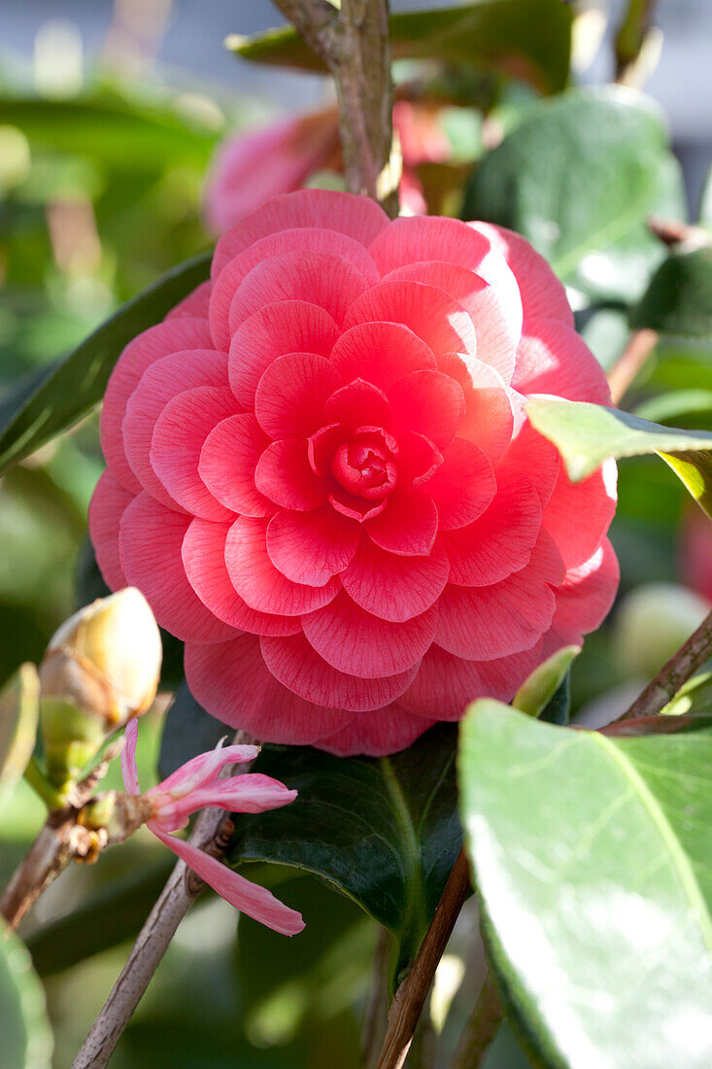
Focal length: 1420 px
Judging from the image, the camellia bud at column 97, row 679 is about 3.0 centimeters long.
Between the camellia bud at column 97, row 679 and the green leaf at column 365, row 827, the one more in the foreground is the camellia bud.
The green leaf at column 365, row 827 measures 3.9 centimeters across.
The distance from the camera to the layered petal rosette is 24.5 centimeters.
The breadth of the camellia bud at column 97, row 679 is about 1.7 centimeters.
